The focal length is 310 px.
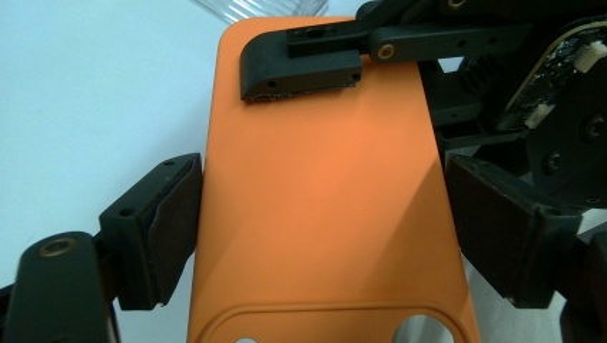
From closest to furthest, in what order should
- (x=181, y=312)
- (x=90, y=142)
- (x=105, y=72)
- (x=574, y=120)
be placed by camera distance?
1. (x=574, y=120)
2. (x=181, y=312)
3. (x=90, y=142)
4. (x=105, y=72)

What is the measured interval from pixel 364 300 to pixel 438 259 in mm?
24

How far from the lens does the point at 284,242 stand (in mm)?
83

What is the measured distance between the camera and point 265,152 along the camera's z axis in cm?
9.2

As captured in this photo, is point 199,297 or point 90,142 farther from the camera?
point 90,142

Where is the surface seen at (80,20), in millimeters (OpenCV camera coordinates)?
(-181, -123, 251)

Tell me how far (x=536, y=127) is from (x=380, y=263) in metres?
0.088

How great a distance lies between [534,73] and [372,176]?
6.6cm

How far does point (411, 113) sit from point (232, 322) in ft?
0.260

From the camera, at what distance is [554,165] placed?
0.108 meters

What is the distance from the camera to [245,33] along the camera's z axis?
0.366ft

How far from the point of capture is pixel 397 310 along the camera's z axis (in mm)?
79

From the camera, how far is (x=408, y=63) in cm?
10.6

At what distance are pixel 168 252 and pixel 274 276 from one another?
0.088ft

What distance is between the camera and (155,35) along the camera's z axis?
0.264 m

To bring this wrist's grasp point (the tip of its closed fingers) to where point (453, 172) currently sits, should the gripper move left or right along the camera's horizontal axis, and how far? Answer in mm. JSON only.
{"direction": "right", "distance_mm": 33}

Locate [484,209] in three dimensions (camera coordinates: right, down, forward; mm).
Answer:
(45, 9, 76)

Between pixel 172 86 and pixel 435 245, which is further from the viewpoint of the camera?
pixel 172 86

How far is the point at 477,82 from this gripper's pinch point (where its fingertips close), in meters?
0.070

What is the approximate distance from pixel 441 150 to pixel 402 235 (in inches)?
2.87

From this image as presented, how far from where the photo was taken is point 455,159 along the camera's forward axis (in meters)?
0.088

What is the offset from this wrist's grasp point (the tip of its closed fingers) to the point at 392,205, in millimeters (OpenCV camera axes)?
(16, 8, -23)

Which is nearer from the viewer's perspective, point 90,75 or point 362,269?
point 362,269

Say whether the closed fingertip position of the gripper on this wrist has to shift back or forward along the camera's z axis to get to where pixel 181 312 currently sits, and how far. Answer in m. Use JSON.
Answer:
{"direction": "forward", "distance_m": 0.082}

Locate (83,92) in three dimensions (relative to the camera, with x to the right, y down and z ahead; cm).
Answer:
(-16.4, -6.0, 23.0)

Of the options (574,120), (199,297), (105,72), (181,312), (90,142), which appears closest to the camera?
(199,297)

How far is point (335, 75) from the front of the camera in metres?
0.092
